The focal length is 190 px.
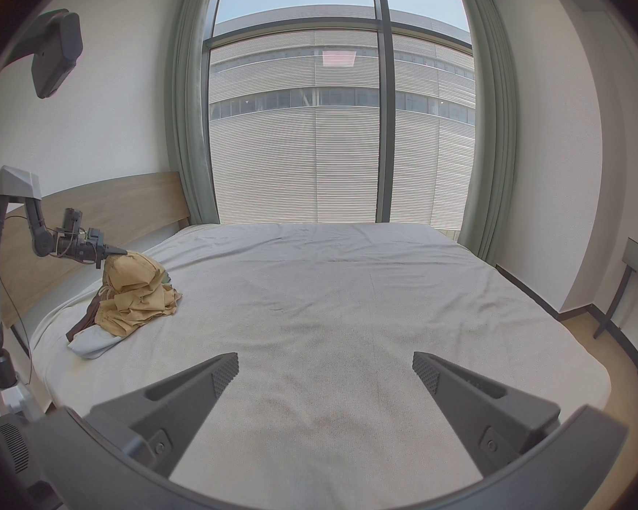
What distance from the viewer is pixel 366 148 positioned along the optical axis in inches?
52.11

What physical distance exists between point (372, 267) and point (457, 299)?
32.6 centimetres

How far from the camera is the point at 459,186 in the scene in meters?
1.260

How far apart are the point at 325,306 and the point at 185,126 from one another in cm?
163.7

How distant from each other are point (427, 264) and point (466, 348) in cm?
45.2

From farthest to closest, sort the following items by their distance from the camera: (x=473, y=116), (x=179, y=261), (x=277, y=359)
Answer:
(x=473, y=116), (x=179, y=261), (x=277, y=359)

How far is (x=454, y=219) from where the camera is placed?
1371 millimetres

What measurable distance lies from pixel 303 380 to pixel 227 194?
5.240 ft

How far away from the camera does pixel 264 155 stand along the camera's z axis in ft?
4.504

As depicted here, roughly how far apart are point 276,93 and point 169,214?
1.236 metres

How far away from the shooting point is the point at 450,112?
1.062 meters

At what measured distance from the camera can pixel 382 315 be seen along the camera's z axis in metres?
0.458

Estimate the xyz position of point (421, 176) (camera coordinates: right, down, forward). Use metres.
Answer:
(0.784, -0.613, 1.277)

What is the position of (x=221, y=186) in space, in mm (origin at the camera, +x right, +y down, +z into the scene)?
(-843, -592, 1467)

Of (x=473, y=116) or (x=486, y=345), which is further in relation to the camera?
(x=473, y=116)

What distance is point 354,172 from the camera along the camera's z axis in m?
1.401

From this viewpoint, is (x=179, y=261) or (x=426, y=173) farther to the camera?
(x=426, y=173)

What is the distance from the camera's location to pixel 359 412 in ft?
0.794

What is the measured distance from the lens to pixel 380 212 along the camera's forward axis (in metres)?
1.405

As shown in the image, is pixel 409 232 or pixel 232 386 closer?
pixel 232 386

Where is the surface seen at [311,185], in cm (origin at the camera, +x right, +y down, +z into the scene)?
(-6.4, -55.0, 145.4)

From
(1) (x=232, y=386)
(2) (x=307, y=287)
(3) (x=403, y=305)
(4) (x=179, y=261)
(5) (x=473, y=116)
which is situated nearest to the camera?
(1) (x=232, y=386)

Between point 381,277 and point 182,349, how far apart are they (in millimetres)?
630
